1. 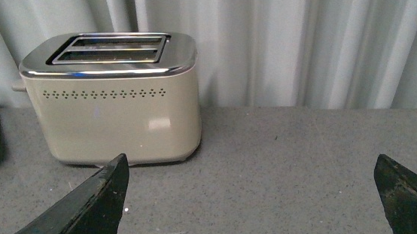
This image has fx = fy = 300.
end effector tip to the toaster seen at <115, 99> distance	35.4 cm
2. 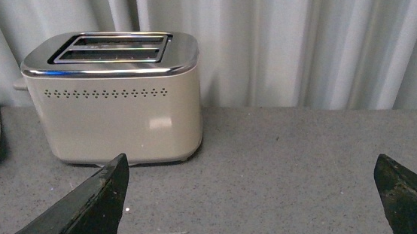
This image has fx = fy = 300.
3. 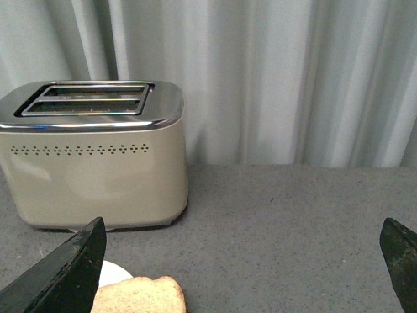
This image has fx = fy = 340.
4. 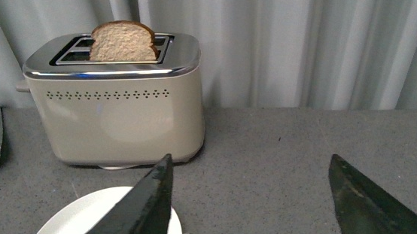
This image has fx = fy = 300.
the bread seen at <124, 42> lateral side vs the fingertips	left
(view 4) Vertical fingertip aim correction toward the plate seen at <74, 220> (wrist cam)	down
